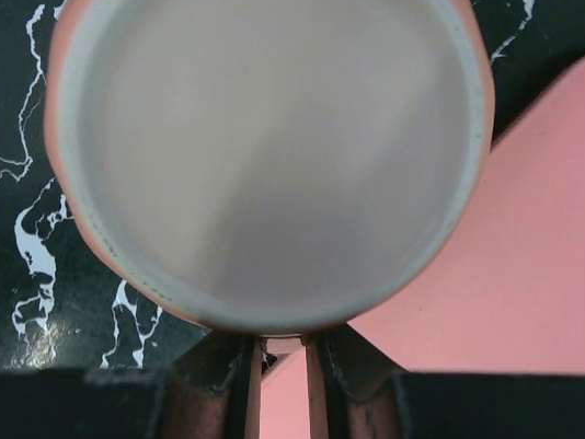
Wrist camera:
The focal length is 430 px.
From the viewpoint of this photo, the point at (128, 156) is 0.072 m away.
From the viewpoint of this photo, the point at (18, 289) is 0.206 m away.
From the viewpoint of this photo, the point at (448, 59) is 0.069 m away.
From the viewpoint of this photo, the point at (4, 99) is 0.180 m away.
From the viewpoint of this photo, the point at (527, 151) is 0.180 m away.
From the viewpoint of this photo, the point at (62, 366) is 0.219 m away.
